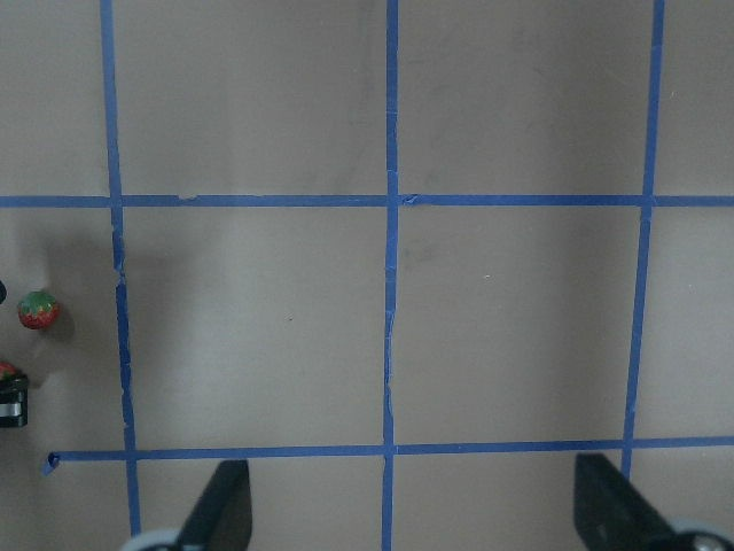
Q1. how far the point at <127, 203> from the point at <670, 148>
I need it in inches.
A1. About 19.4 inches.

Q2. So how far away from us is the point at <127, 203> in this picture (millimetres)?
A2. About 470 millimetres.

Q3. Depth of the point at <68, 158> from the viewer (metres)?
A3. About 0.462 metres.

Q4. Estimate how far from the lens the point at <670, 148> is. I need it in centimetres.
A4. About 48.9 centimetres.

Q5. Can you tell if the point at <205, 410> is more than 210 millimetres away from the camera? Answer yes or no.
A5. Yes.

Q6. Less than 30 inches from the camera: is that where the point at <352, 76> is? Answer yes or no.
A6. Yes.

